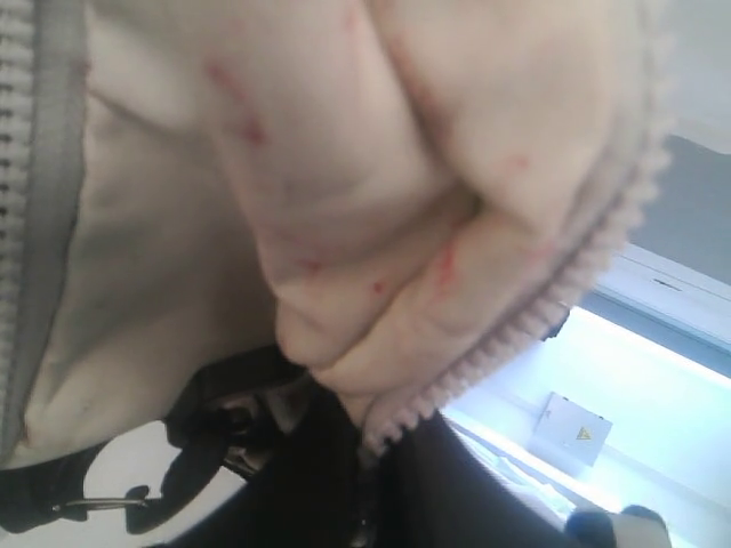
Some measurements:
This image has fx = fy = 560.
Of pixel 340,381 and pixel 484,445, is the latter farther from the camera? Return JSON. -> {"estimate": true}
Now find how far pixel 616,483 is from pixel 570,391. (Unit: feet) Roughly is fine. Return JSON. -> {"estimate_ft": 2}
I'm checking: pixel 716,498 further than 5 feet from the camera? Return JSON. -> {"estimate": true}
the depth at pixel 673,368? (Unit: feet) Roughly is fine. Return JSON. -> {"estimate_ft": 12}
